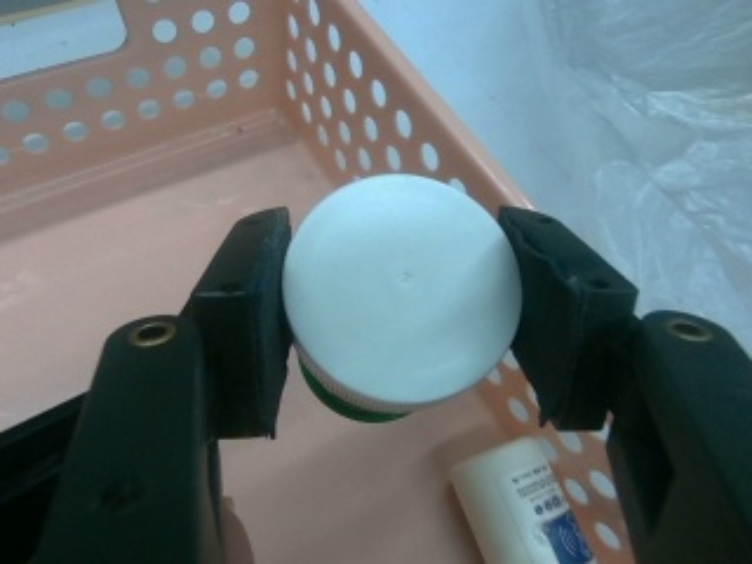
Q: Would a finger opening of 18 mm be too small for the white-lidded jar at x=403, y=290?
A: yes
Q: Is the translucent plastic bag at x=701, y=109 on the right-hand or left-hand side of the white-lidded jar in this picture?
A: right
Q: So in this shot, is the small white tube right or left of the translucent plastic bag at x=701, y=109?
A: left
